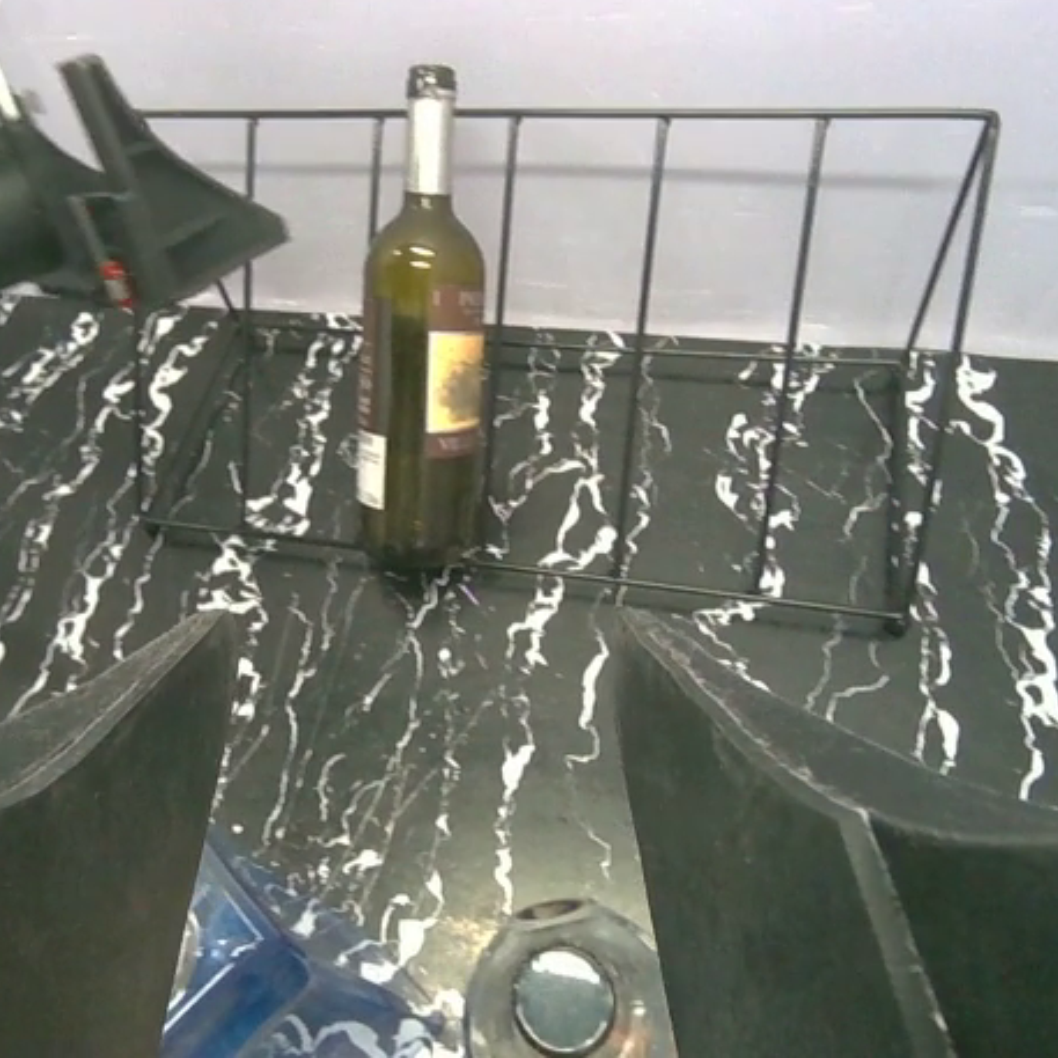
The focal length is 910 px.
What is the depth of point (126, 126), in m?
0.36
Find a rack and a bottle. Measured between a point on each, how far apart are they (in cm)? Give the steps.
Rack: pixel (651, 357), depth ≈ 68.1 cm
Bottle: pixel (420, 369), depth ≈ 53.0 cm
Difference in the image plane ≈ 17.5 cm
Depth difference = 68.1 - 53.0 = 15.1 cm
Straight-line distance = √(difference in the image plane² + depth difference²) = √(17.5² + 15.1²) = 23.1 cm
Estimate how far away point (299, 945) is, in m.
0.25
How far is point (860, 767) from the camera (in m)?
0.08
